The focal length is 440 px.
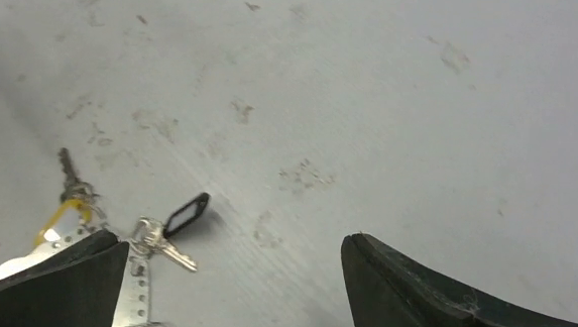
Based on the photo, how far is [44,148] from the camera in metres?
0.32

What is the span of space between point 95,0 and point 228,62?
0.14 metres

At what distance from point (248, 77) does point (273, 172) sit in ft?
0.26

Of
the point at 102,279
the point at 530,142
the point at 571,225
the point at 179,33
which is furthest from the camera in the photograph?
the point at 179,33

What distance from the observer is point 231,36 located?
13.84 inches

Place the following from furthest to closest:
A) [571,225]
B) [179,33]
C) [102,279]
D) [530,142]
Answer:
[179,33] → [530,142] → [571,225] → [102,279]

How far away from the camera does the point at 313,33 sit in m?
0.35

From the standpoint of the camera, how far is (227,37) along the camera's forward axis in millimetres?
351

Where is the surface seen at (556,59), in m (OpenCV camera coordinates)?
(0.191, -0.074, 0.340)

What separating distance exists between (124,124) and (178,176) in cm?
6.2

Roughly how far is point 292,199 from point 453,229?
4.17 inches

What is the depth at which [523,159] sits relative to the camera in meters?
0.31

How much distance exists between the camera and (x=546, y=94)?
32.9 cm

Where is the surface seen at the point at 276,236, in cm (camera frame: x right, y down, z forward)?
(-0.9, 4.9, 29.2)

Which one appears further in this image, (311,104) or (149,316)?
(311,104)

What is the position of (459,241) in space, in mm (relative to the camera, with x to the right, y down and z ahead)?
(108, 50, 291)

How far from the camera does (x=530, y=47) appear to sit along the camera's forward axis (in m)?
0.34

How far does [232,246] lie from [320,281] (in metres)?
0.06

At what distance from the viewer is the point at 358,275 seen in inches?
5.08

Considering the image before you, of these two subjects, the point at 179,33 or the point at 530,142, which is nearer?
the point at 530,142

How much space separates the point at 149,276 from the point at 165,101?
0.13 m

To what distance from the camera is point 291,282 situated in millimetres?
281

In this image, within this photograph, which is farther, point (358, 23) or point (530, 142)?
point (358, 23)
